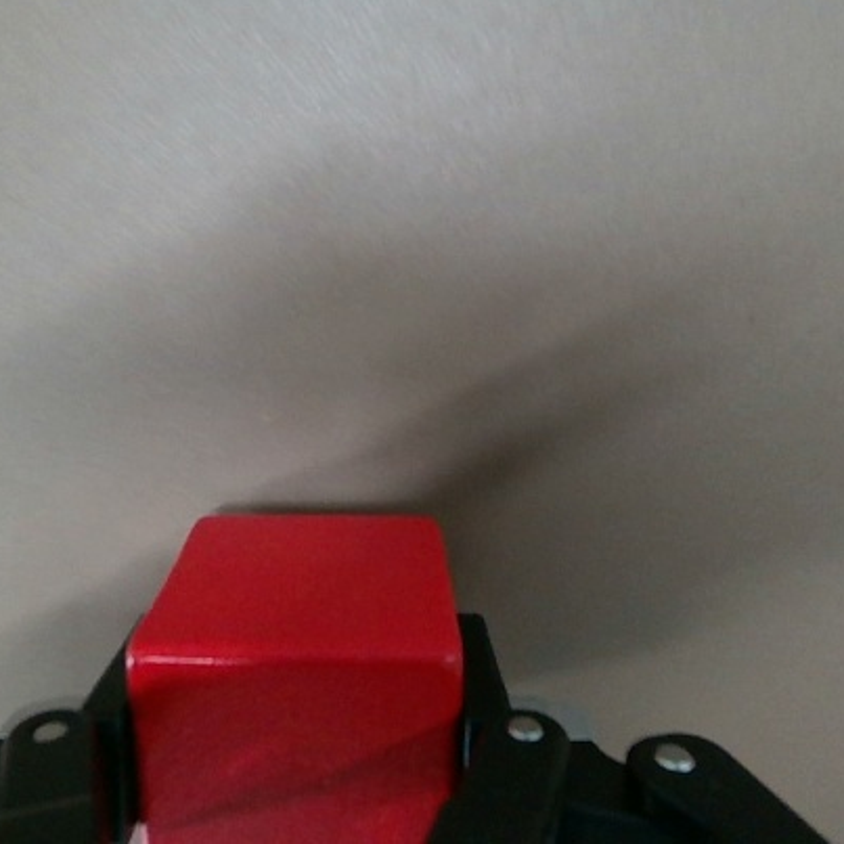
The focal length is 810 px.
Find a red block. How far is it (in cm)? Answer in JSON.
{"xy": [296, 650], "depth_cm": 11.8}
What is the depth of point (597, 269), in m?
0.16
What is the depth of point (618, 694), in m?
0.18
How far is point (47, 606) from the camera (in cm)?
17.7
